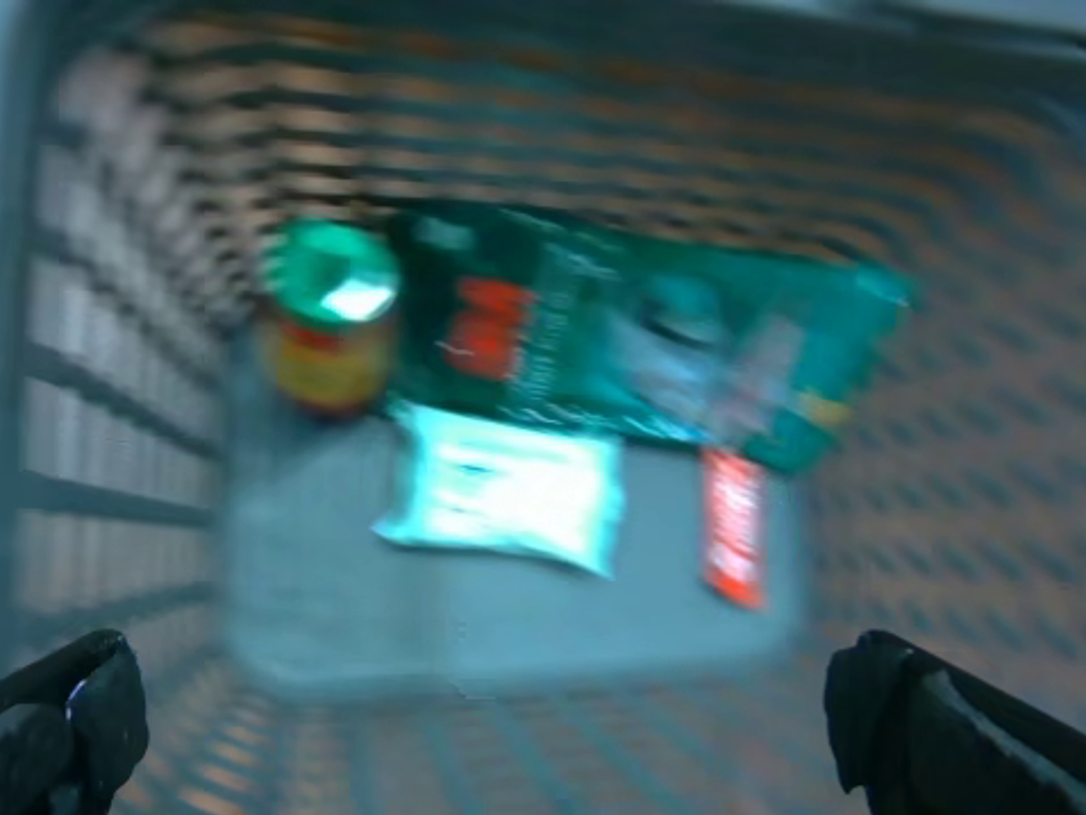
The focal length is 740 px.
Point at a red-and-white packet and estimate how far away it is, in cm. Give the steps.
Pixel: (730, 475)
Edges: (731, 452), (734, 602)
Size in the image = sqrt((734 - 731)^2 + (602 - 452)^2) = 150 px
Actual size ≈ 9.2 cm
Depth = focal length * actual size / size in the image = 740 * 9.2 / 150 = 45.4 cm
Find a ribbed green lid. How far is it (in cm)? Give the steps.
Pixel: (337, 287)
Edges: (280, 266), (397, 290)
Size in the image = sqrt((397 - 280)^2 + (290 - 266)^2) = 119 px
Actual size ≈ 4.9 cm
Depth = focal length * actual size / size in the image = 740 * 4.9 / 119 = 30.5 cm
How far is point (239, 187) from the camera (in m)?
0.333
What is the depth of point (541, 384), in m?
0.421
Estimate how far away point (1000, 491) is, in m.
0.336
